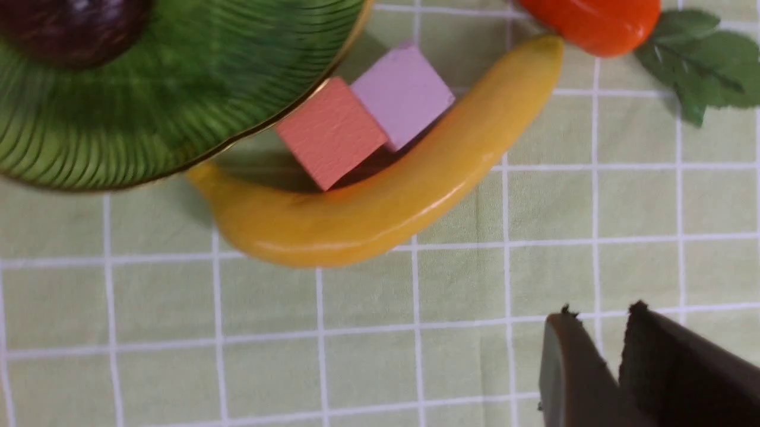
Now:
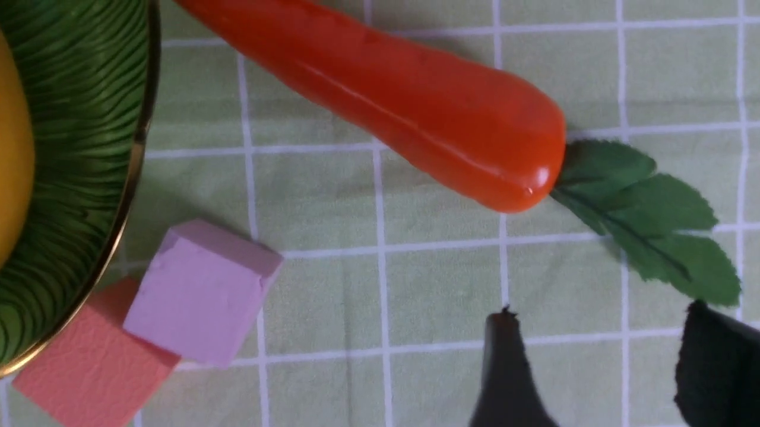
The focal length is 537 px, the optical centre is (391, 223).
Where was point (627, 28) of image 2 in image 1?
out of view
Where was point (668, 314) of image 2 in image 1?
[711, 153]
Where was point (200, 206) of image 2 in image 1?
[382, 46]
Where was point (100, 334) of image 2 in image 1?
[340, 104]
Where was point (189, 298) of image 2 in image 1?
[400, 86]
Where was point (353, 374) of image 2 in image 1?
[484, 182]
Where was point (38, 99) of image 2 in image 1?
out of view
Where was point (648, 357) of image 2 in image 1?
[692, 186]
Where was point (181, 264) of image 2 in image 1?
[397, 60]
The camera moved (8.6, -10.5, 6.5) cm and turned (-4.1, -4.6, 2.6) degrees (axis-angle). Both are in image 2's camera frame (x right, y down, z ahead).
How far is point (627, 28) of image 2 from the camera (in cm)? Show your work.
Same point in image 1: out of view, so can't triangulate
Estimated depth ≈ 21.2 cm
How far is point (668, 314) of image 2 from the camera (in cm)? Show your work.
Same point in image 1: (711, 153)
Lens distortion: small
With the camera's turn undone = (711, 153) rotated by (4.1, 4.6, -2.6) degrees = (773, 92)
Shift in y = 92 - 314 = -222 px
Pixels from centre = 92 - 223 = -131 px
Depth = (focal length × move down - pixels from centre × move ahead) / shift = (537 × (-10.5) - (-131) × 6.5) / (-222) = (-5638.5 - (-851.5)) / (-222) = -4787 / (-222) = 21.6 cm
